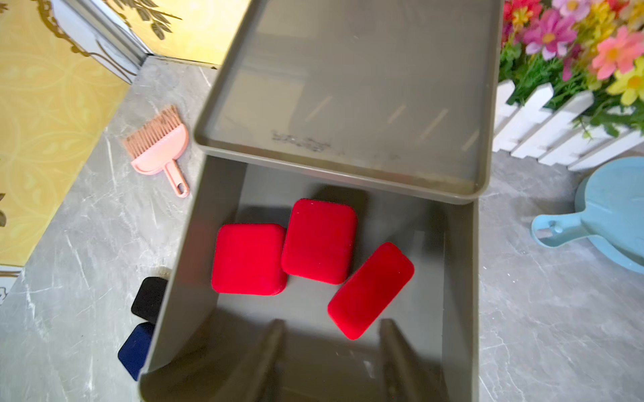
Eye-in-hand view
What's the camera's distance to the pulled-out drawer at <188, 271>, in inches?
6.8 in
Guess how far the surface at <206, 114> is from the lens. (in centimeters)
17.4 cm
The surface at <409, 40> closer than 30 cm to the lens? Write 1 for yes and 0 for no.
1
